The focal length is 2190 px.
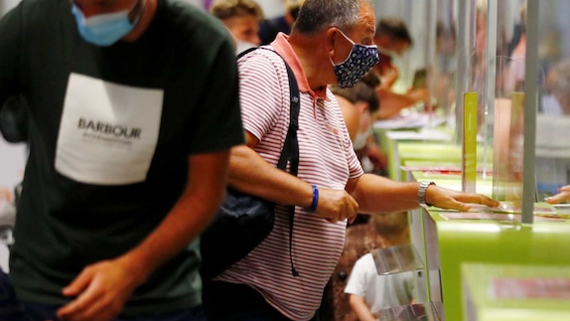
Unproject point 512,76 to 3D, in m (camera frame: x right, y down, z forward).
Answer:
(0.62, -0.23, 6.00)

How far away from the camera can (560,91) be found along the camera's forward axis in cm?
680

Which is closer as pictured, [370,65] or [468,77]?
[370,65]

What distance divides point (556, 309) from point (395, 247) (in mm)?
3211

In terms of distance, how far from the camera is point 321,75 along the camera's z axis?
229 inches

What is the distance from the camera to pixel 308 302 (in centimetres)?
563

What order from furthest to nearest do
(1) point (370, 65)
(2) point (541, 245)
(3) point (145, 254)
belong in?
(1) point (370, 65), (2) point (541, 245), (3) point (145, 254)

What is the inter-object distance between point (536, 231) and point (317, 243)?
2.62ft

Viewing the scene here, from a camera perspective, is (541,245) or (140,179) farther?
(541,245)

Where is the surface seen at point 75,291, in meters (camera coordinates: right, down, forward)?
(-0.36, 0.23, 3.81)

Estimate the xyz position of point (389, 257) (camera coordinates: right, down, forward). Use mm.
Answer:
(326, 303, 6822)

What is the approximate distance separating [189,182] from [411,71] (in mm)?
15989

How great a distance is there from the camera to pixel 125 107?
3.84 meters

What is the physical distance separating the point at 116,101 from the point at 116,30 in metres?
0.16

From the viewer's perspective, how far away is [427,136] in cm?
1021

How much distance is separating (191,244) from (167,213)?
0.20 m

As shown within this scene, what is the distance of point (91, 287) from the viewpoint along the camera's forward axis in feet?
12.3

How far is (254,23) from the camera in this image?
1091 centimetres

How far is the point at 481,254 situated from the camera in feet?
16.3

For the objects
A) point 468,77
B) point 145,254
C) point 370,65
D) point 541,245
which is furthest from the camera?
point 468,77

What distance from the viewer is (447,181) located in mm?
6787

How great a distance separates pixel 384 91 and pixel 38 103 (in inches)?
380

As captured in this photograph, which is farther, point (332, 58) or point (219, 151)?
point (332, 58)
